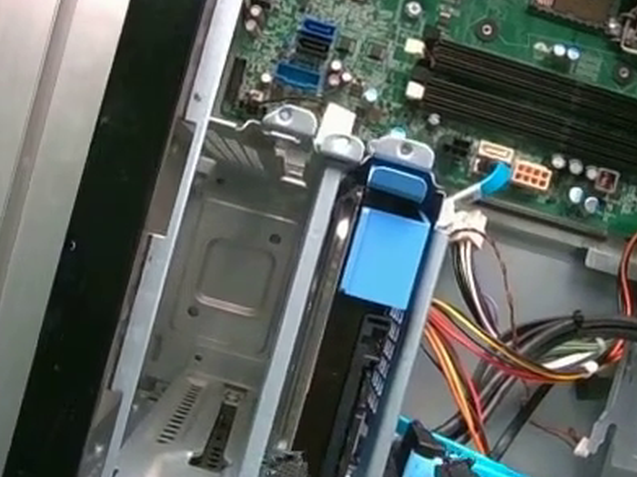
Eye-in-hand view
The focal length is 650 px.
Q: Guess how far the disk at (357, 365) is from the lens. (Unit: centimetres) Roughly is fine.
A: 19 cm
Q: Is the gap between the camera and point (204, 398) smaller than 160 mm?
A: no
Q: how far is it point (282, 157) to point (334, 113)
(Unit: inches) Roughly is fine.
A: 2 in
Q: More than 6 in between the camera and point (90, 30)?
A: yes
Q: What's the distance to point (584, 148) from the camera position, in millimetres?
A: 331 mm
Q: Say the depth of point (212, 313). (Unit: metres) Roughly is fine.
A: 0.35 m
